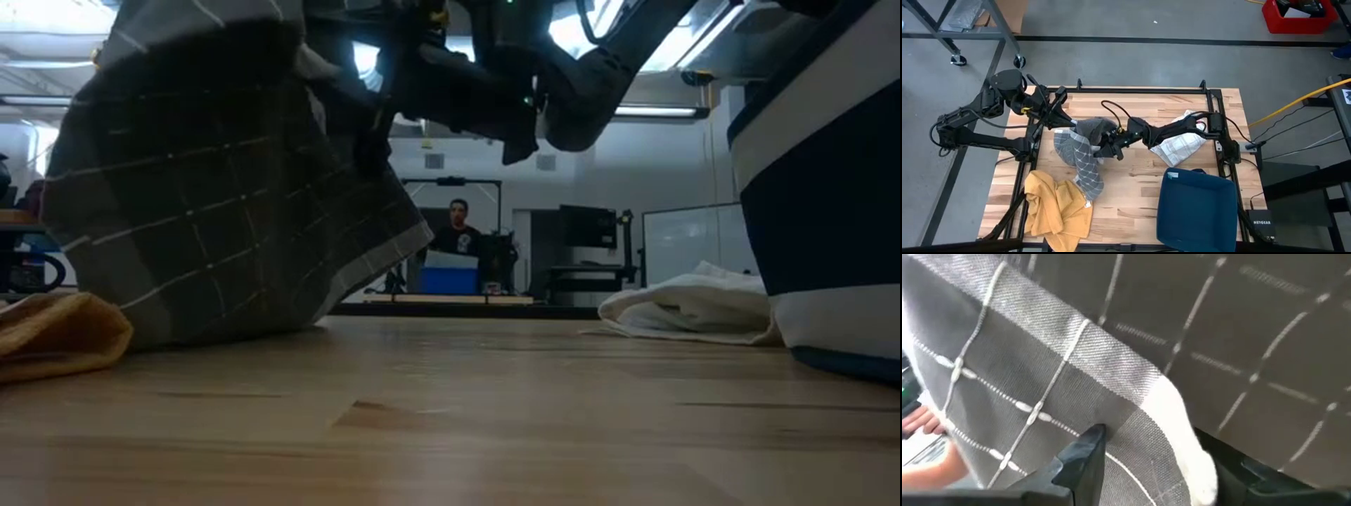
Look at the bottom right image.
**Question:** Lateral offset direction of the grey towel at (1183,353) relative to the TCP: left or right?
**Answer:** right

